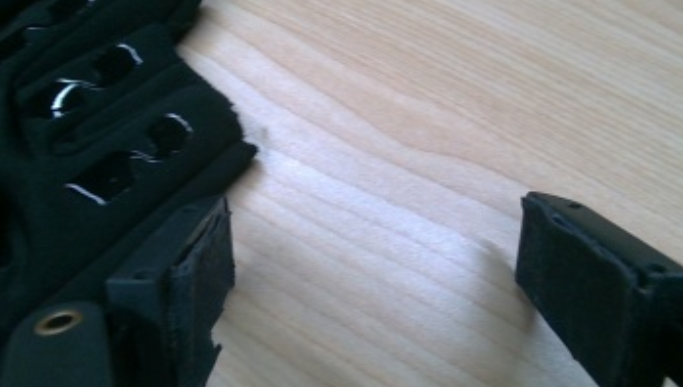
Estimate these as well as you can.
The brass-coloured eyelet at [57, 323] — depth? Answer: ~5.7 cm
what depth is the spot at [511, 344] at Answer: ~9.9 cm
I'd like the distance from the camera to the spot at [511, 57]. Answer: ~14.2 cm
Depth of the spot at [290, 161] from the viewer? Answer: ~12.1 cm
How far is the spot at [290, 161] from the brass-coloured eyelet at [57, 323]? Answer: ~7.4 cm
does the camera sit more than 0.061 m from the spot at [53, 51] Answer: yes
